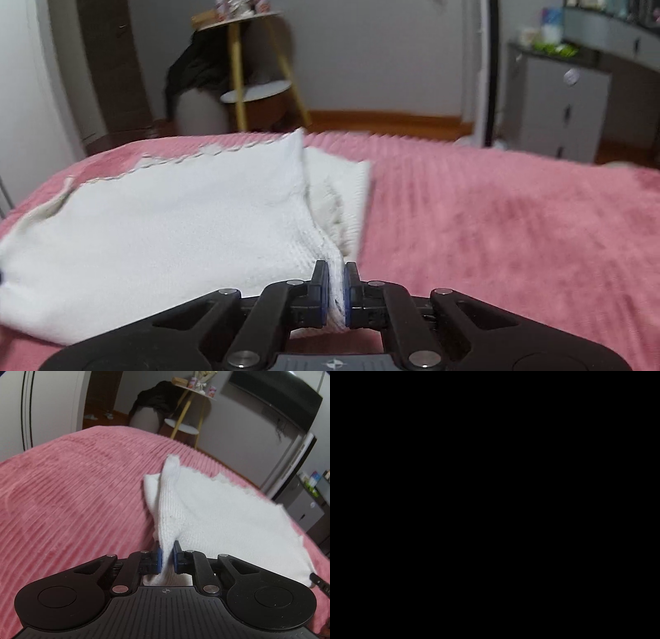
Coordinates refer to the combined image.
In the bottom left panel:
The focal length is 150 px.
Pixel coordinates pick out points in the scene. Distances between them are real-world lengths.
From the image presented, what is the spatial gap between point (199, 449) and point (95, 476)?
1.740 m

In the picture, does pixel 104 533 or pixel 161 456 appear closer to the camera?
pixel 104 533

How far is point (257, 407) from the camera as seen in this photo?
46.14 inches

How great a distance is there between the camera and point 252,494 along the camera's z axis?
37.9 centimetres

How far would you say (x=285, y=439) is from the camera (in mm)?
1185

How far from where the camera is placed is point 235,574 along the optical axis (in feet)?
0.233

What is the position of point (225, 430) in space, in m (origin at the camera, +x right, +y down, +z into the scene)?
(0.670, -0.879, 1.501)

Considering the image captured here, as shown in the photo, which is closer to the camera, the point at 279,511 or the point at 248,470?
the point at 279,511

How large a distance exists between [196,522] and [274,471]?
1738 millimetres

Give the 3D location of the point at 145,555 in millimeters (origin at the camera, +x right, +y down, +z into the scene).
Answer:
(-14, 34, 106)

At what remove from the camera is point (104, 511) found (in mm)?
216

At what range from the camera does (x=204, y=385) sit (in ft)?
3.581

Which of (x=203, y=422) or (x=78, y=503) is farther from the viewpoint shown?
(x=203, y=422)

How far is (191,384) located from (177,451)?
45.50 inches

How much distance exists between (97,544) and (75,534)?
0.111 feet

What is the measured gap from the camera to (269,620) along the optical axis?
35 mm

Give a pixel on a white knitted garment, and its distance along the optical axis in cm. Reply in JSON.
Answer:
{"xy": [222, 515], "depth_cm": 25.5}

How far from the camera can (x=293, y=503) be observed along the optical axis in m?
1.061

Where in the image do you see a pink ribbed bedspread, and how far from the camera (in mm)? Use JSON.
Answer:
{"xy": [71, 494], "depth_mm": 214}
